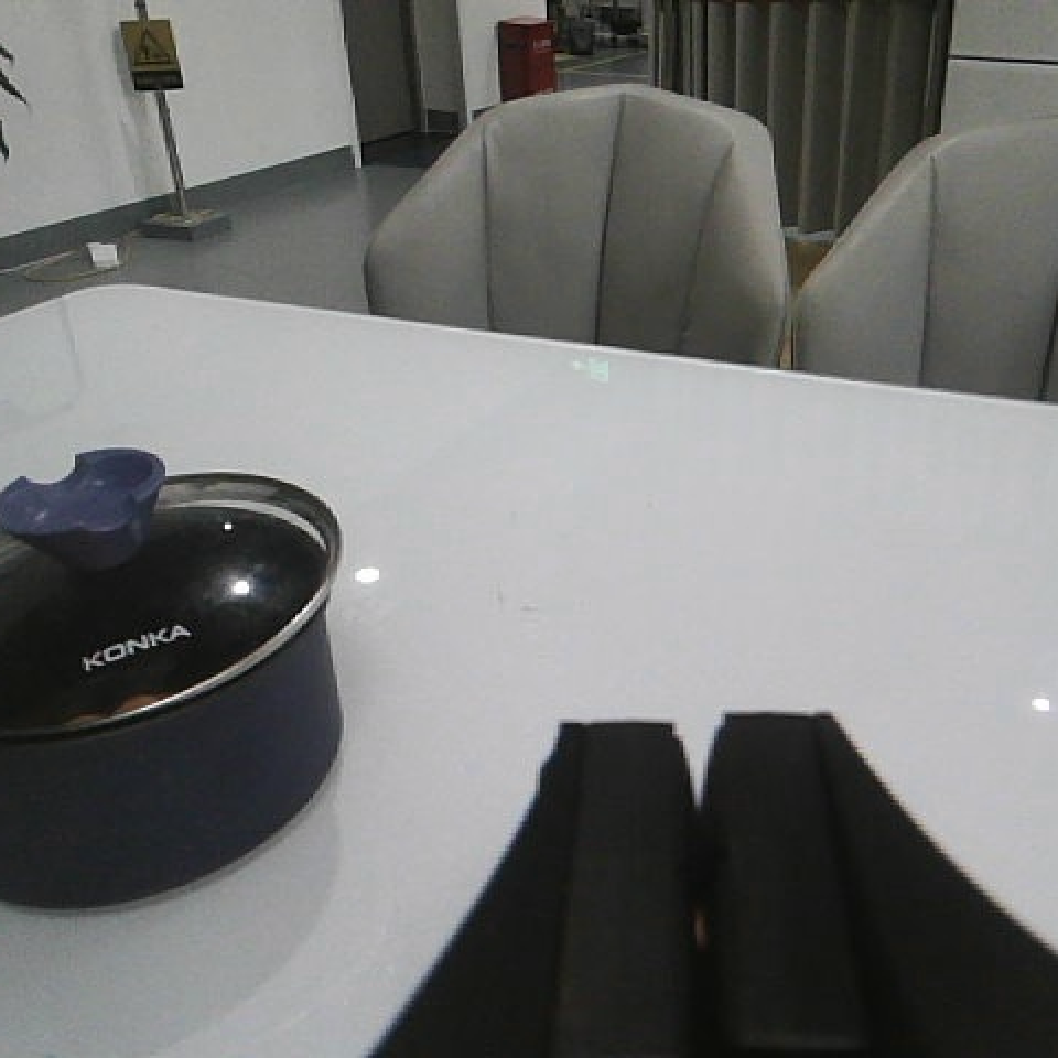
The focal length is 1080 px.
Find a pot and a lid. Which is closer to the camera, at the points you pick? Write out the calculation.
Pot: pixel (157, 706), depth ≈ 37.4 cm
Lid: pixel (186, 600), depth ≈ 41.7 cm
Comparison: 37.4 < 41.7
Answer: pot
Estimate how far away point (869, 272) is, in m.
1.068
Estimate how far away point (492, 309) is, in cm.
124.7
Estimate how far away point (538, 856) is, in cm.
9.1
